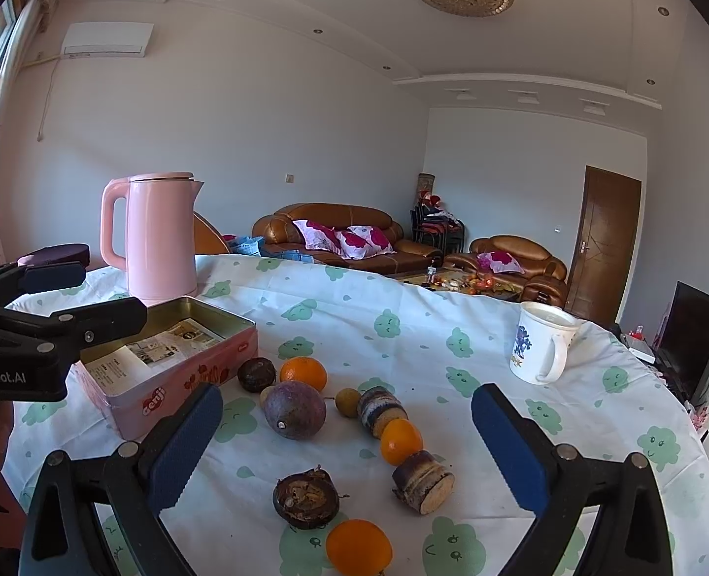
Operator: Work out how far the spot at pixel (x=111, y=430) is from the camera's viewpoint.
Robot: 0.6 feet
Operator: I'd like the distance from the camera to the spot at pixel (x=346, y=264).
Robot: 8.4 feet
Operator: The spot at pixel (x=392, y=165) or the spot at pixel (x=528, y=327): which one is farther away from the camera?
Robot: The spot at pixel (x=392, y=165)
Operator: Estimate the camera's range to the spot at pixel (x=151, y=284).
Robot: 1.4 feet
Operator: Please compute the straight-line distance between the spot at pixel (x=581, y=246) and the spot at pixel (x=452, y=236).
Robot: 6.2 feet
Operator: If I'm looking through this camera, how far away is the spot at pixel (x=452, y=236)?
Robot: 13.3 feet
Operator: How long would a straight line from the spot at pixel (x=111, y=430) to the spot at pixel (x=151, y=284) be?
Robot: 1.0 feet
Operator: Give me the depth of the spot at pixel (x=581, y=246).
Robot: 10.5 feet
